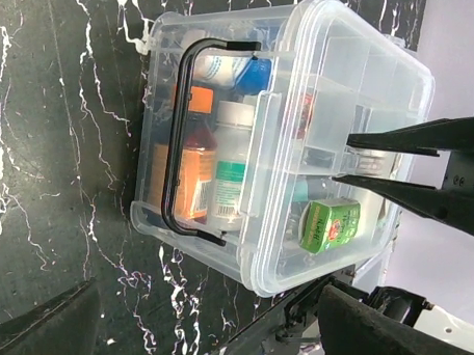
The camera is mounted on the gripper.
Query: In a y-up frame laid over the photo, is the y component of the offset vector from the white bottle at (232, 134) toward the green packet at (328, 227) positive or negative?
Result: Negative.
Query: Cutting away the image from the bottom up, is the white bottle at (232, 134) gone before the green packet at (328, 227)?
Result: No.
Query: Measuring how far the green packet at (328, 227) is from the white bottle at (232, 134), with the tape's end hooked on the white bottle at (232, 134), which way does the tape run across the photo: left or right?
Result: Right.
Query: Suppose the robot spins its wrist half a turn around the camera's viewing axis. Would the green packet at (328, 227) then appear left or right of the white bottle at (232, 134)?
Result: Left.
